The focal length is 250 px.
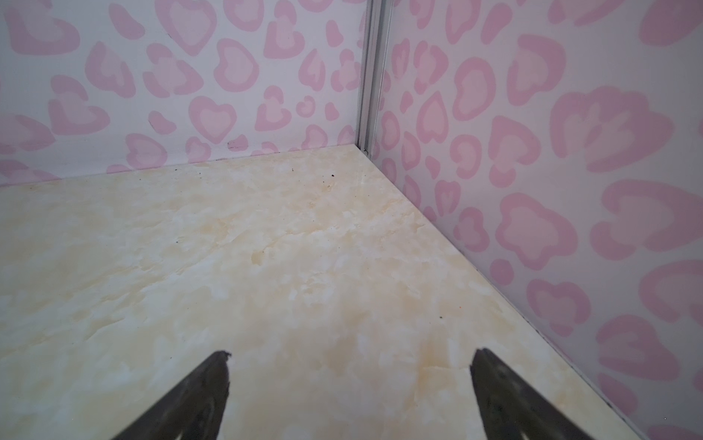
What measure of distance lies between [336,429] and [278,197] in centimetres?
28.4

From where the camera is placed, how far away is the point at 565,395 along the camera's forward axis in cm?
21.1

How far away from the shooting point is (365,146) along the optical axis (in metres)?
0.573

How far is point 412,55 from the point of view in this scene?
1.360ft

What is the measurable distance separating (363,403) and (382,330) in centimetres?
6.0

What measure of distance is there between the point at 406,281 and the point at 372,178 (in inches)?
8.29

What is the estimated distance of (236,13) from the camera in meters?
0.376

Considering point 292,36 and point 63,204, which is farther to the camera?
point 292,36

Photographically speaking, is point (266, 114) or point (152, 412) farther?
point (266, 114)

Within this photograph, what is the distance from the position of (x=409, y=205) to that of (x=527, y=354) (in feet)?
0.736

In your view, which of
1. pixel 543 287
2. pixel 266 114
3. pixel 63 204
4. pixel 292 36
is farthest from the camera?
pixel 266 114

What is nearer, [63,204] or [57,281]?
[57,281]

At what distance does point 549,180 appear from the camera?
276mm

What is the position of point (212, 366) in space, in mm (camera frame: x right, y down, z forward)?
(-47, 46, 83)

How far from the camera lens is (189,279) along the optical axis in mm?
259

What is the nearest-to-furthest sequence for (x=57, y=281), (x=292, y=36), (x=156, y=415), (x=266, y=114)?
(x=156, y=415)
(x=57, y=281)
(x=292, y=36)
(x=266, y=114)

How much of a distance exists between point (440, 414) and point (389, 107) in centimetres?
46.0

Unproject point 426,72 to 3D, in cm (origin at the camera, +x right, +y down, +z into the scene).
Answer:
(11.8, -21.8, 39.7)

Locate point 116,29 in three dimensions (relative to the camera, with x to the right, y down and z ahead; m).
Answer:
(-0.315, -0.238, 0.334)

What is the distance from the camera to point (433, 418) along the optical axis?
0.625ft

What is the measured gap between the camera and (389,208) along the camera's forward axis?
0.383 metres

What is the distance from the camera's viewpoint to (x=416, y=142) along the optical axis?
44.6 centimetres

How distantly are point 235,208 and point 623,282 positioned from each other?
442 millimetres
